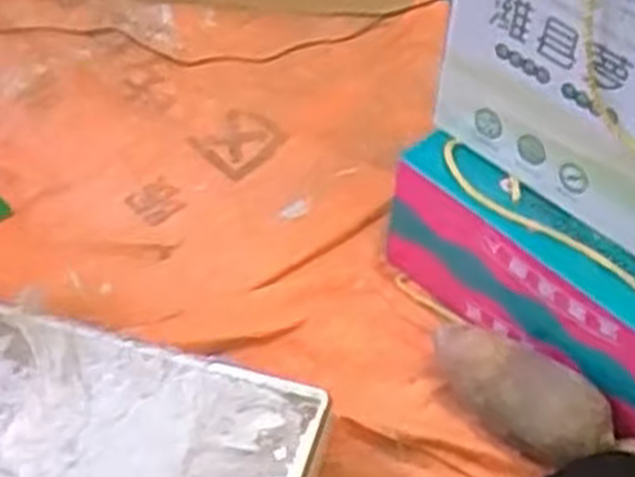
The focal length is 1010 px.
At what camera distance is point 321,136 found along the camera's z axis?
1.078 metres

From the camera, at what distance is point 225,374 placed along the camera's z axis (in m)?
0.776

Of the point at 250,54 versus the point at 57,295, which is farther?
the point at 250,54

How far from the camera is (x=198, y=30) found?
3.906 feet

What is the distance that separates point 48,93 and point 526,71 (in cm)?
55.2

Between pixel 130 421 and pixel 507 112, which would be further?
pixel 507 112

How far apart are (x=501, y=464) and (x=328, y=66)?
1.683 ft

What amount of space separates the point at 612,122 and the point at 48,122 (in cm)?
59.2

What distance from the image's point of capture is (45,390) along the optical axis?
76.0cm

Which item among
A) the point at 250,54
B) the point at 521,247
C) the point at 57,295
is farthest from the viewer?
the point at 250,54

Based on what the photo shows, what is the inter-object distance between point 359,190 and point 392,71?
17.5 cm

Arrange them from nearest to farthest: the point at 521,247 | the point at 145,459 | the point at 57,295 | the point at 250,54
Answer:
the point at 145,459 < the point at 521,247 < the point at 57,295 < the point at 250,54

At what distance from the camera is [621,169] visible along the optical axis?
0.768 meters

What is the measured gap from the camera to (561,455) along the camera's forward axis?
30.92 inches

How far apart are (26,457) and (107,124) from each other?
1.511 ft

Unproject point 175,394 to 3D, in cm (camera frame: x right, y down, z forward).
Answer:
(-10.5, 11.6, 76.0)

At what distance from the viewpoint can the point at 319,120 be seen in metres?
1.093

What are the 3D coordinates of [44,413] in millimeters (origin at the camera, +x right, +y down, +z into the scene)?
(-197, 128, 747)

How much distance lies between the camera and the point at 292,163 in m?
1.047

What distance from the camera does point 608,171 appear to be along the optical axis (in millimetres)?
782

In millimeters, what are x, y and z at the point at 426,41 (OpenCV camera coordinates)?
(123, -219, 1148)

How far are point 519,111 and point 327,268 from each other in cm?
24.8

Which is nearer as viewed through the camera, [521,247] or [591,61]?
[591,61]
